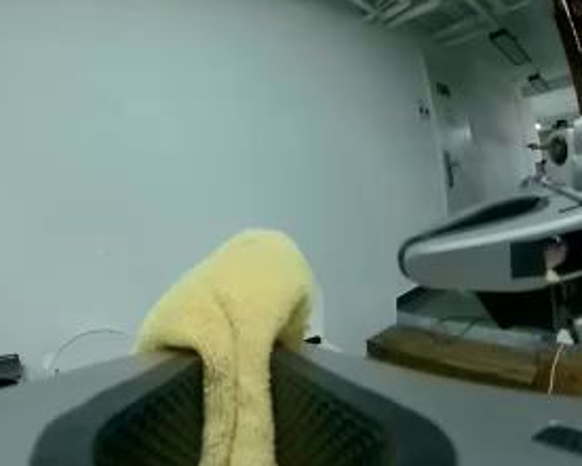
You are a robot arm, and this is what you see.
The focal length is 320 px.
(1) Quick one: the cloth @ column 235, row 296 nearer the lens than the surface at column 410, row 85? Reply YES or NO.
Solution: YES
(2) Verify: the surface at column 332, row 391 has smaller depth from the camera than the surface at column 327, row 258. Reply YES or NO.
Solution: YES
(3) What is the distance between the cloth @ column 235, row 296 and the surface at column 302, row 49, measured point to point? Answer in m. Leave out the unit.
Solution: 1.95
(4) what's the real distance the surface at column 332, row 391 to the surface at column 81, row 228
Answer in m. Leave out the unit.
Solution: 1.22
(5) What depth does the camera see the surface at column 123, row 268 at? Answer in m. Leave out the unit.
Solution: 1.13
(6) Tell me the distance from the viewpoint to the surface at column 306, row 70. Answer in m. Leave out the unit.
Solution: 1.73
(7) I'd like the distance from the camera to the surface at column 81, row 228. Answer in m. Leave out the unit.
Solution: 1.02
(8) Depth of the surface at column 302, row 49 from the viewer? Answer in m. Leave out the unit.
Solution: 1.71
